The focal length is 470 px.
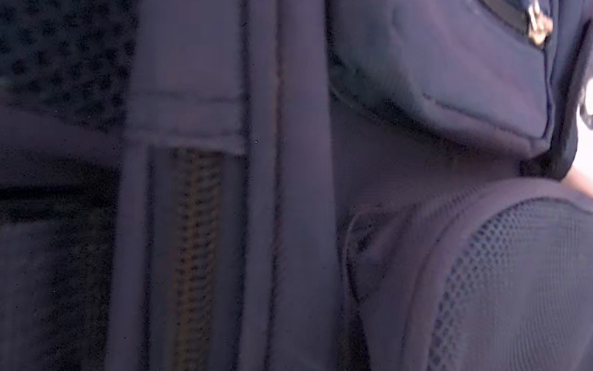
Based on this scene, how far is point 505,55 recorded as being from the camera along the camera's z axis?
12.4 cm

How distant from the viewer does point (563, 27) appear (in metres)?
0.159

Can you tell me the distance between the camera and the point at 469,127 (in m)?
0.106

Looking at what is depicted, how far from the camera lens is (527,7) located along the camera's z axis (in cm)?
13.5

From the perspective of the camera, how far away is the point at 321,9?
0.073 meters

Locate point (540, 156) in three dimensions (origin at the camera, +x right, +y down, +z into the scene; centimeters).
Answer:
(8.6, -0.9, 15.2)

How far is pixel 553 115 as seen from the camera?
0.154 metres

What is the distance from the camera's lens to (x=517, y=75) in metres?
0.130

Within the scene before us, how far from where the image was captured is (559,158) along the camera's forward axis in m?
0.151

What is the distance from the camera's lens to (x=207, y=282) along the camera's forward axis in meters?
0.077

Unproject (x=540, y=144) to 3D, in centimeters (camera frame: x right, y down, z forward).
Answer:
(8.0, -1.3, 14.0)
